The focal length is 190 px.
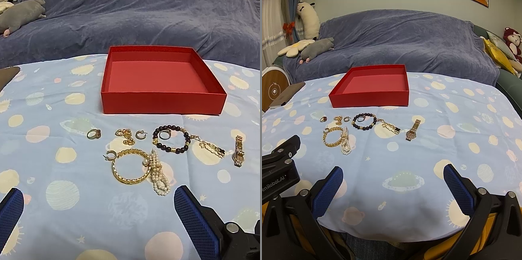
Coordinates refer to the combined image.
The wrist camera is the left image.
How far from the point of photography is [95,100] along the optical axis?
38.4cm

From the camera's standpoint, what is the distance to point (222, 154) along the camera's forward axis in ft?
0.94

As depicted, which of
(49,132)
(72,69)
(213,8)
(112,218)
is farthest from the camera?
(213,8)

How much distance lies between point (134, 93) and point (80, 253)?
26.0 centimetres

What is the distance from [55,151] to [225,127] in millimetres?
316

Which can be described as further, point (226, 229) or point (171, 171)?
point (171, 171)

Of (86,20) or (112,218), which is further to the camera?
(86,20)

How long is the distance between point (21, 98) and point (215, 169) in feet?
1.45

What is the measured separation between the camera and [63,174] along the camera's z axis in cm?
25.8

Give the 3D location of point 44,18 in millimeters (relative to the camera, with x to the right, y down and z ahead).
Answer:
(-578, -828, 1076)

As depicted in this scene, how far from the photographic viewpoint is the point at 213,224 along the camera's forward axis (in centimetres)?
7.4

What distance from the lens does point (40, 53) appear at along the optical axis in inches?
36.14

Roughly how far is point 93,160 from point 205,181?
0.567 feet

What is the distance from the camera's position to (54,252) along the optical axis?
0.578ft

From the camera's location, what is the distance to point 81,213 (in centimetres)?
21.7

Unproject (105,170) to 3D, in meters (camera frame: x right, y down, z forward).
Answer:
(-0.036, 0.059, 0.266)

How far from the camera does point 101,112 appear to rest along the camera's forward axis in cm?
35.7

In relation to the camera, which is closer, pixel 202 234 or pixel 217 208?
pixel 202 234

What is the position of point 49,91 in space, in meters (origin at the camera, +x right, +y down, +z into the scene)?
(-0.190, -0.094, 0.412)

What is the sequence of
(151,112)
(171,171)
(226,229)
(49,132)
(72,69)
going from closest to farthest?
(226,229) < (171,171) < (49,132) < (151,112) < (72,69)

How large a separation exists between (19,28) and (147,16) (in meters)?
0.83

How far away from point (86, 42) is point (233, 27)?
0.91m

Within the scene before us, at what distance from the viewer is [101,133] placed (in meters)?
0.32
